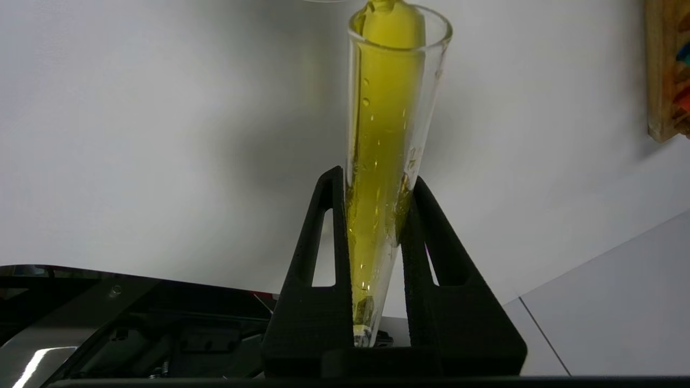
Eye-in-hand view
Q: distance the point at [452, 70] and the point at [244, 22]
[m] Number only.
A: 0.118
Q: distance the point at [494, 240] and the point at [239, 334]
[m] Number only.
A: 0.330
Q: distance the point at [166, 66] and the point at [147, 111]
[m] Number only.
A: 0.026
